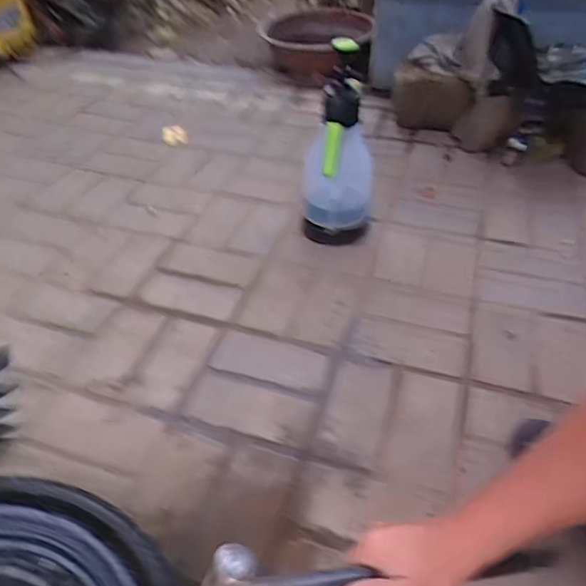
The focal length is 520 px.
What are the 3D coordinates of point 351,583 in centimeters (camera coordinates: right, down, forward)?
(4.6, 23.1, 41.4)

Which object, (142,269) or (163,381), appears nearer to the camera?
(163,381)

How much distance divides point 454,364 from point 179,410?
431 millimetres

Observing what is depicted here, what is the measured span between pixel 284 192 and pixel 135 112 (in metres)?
0.493

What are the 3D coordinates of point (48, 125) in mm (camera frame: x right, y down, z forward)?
(-632, -433, 1350)

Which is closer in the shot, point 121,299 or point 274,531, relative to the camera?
point 274,531

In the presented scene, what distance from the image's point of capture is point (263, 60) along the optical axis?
165.2 cm

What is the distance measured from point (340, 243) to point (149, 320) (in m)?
0.395

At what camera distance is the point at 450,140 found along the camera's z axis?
4.313ft

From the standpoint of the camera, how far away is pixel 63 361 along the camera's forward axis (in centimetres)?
82.4

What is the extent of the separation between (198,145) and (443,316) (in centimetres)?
76.4

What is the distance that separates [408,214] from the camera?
1113 millimetres

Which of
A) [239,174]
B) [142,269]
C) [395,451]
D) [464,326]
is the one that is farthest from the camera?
[239,174]

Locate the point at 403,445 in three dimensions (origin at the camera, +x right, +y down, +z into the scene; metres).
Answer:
(0.152, 0.210, 0.722)

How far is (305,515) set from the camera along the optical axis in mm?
643

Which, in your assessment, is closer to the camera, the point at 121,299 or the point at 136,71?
the point at 121,299

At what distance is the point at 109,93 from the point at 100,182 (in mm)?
572

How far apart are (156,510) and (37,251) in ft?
1.964

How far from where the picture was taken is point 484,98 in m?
1.264

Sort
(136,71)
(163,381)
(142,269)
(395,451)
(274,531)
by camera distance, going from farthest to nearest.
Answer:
(136,71)
(142,269)
(163,381)
(395,451)
(274,531)

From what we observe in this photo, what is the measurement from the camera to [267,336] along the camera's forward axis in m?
0.863

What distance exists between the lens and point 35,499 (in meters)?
0.484

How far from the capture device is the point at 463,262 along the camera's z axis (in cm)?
101.5
